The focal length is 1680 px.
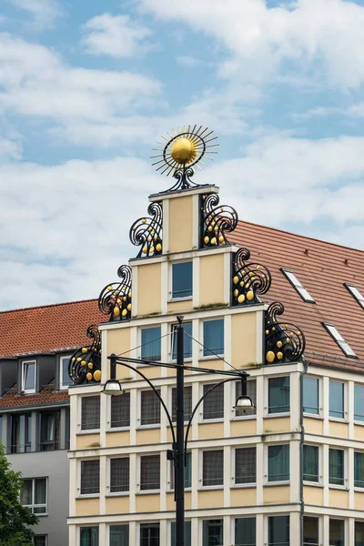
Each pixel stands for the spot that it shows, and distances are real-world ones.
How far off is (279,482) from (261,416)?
2.75 metres

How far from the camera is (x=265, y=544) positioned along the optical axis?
6588cm

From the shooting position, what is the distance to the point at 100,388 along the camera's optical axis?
2840 inches

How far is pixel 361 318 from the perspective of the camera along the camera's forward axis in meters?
74.3

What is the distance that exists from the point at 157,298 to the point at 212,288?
2945 millimetres

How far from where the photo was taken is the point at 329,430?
2655 inches

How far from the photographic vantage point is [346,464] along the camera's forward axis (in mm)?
68125

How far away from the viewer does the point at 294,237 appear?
77.6 meters

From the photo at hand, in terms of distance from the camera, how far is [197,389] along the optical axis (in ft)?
227

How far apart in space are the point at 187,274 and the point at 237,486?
367 inches

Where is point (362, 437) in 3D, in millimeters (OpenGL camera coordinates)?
(7445, -6770, -69125)

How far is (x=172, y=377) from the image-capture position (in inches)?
2744

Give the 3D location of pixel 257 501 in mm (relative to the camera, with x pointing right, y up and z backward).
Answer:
(3001, -9040, -66250)

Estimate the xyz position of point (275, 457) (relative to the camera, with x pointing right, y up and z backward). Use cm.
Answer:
(369, -729, -6638)

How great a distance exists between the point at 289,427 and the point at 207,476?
455 cm

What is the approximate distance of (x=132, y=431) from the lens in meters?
70.7

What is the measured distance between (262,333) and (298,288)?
18.9ft

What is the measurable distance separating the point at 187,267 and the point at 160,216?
9.28 ft
